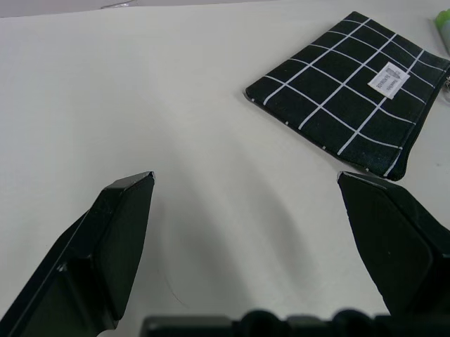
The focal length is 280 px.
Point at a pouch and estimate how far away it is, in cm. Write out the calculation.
Pixel: (351, 95)
Edge pixels: (293, 55), (423, 125)
Span in the image = sqrt((423 - 293)**2 + (125 - 55)**2) = 148 px
Actual span ~ 12.8 cm
Depth = focal length * actual span / span in the image = 280 * 12.8 / 148 = 24.2 cm
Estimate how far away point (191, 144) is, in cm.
18.7
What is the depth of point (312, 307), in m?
0.139
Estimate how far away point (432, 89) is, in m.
0.268
